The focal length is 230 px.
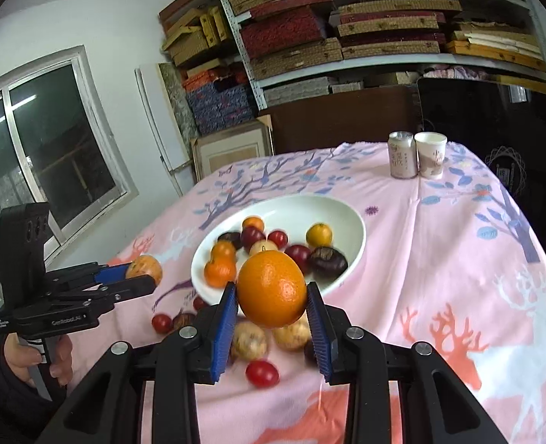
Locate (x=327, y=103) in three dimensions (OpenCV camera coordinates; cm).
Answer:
(29.3, -64.5, 113.3)

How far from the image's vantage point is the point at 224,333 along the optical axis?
87 millimetres

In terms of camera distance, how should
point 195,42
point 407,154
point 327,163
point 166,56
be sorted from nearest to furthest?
point 407,154 → point 327,163 → point 195,42 → point 166,56

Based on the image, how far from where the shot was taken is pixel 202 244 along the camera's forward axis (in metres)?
0.38

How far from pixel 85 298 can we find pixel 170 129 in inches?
65.13

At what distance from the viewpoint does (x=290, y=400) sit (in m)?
0.17

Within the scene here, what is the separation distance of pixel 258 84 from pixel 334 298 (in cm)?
136.5

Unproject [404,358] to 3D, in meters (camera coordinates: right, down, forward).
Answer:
(0.046, 0.047, 0.062)

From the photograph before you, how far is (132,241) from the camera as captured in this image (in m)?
0.55

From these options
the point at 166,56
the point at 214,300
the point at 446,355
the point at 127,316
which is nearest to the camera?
the point at 446,355

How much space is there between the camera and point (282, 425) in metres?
0.15

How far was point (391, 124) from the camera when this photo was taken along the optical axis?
102.7cm

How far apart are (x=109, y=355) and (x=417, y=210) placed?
1.350 feet

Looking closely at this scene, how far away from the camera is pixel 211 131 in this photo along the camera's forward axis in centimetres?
164.4

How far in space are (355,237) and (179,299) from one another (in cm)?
27.5

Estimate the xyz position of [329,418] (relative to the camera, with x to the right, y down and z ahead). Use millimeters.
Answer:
(48, 163, 141)

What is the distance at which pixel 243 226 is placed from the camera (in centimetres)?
38.1

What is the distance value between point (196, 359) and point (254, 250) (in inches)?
9.85

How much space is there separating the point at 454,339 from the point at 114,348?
26.1cm

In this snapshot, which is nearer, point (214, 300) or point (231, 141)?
point (214, 300)

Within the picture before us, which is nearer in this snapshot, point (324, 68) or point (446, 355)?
point (446, 355)

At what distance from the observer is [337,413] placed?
0.14 metres
